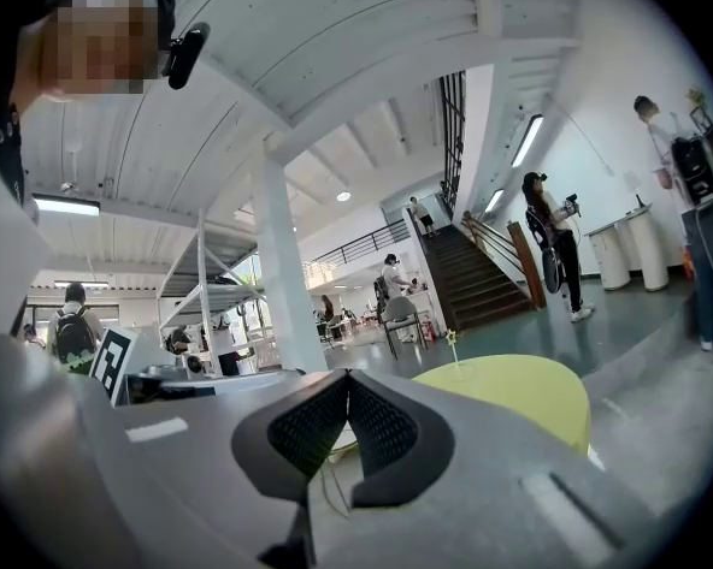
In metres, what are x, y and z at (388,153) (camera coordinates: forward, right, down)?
(5.967, 1.234, -4.980)

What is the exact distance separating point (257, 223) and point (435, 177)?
721.6 cm

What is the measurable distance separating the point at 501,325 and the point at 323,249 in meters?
7.020

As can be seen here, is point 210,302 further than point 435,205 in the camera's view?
No

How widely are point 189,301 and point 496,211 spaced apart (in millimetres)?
6412

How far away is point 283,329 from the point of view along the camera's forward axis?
1.153 m

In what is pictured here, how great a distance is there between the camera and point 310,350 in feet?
3.932

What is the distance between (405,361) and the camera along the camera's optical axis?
2086mm

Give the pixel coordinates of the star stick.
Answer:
(453, 337)

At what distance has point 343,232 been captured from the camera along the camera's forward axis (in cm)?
750.6

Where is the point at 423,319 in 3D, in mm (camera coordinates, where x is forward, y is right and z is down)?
(2670, 1020, 535)

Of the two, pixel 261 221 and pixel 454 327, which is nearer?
pixel 261 221

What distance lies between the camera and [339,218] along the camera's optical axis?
24.876ft

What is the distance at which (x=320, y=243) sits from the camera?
7.889 meters

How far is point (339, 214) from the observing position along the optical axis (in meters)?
7.526

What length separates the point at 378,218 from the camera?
6.943m

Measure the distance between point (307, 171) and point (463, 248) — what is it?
5.594 m
